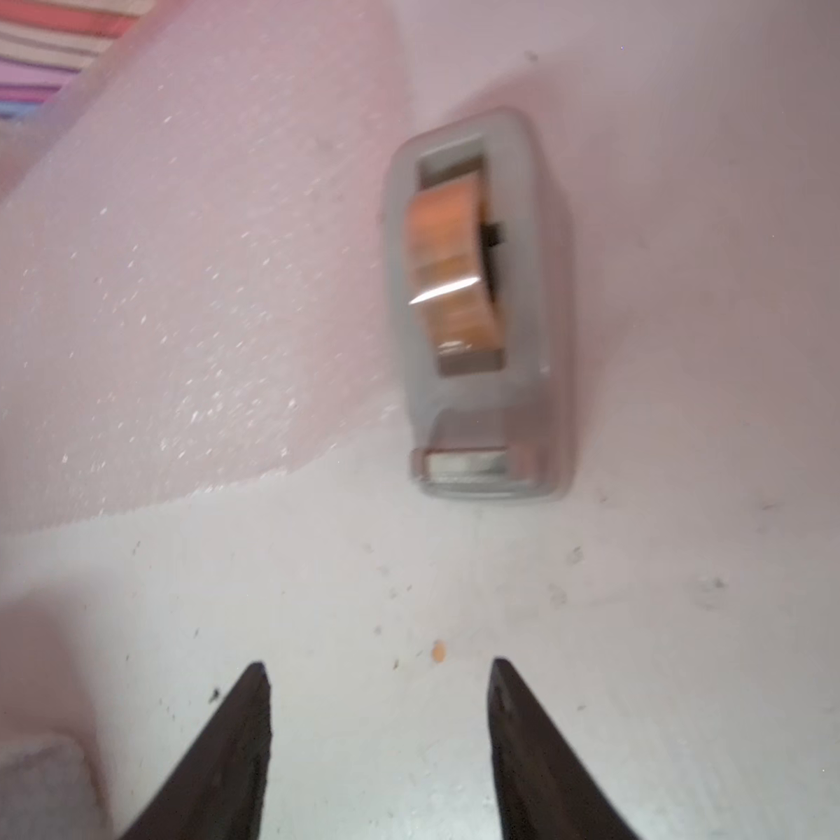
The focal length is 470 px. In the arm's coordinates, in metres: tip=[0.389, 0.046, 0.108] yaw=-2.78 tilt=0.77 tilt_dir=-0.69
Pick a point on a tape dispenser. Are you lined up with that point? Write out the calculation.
Tape dispenser: pixel (474, 305)
Where the gripper would land if lowered vertically: (496, 609)
Error right in the image ≈ 0.010 m, ignoring height (the point only appears left of the landing spot because of the viewpoint)
Error up in the image ≈ 0.090 m
Image right, in the arm's axes = (cos(yaw), sin(yaw)) = (cos(-2.78), sin(-2.78)) = (-0.935, -0.354)
Image up, in the arm's axes = (-sin(yaw), cos(yaw)) = (0.354, -0.935)
Move = error right × image right + error up × image up = 0.010 × (-0.935, -0.354) + 0.090 × (0.354, -0.935) = (0.023, -0.088) m
Goal = tip + move = (0.389, 0.046) + (0.023, -0.088) = (0.412, -0.042) m
Distance to move = √(0.023² + (-0.088)²) = 0.091 m
Lined up (within 0.02 m)? 0.091 ≥ 0.02, so no
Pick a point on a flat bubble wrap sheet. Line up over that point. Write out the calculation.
Flat bubble wrap sheet: pixel (167, 290)
Where the gripper would land if lowered vertically: (496, 609)
Error right in the image ≈ -0.190 m
Error up in the image ≈ 0.154 m
Image right, in the arm's axes = (cos(yaw), sin(yaw)) = (cos(-2.78), sin(-2.78)) = (-0.935, -0.354)
Image up, in the arm's axes = (-sin(yaw), cos(yaw)) = (0.354, -0.935)
Move = error right × image right + error up × image up = -0.190 × (-0.935, -0.354) + 0.154 × (0.354, -0.935) = (0.232, -0.077) m
Goal = tip + move = (0.389, 0.046) + (0.232, -0.077) = (0.621, -0.031) m
Distance to move = √(0.232² + (-0.077)²) = 0.244 m
Already lined up (within 0.02 m)? 0.244 ≥ 0.02, so no
